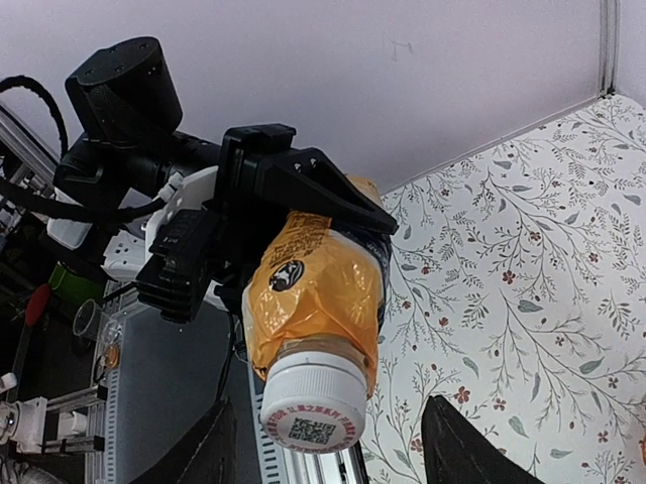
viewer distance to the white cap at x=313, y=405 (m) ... 0.08
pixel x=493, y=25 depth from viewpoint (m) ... 0.43
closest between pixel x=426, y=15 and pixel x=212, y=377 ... pixel x=426, y=15
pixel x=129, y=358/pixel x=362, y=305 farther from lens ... pixel x=129, y=358
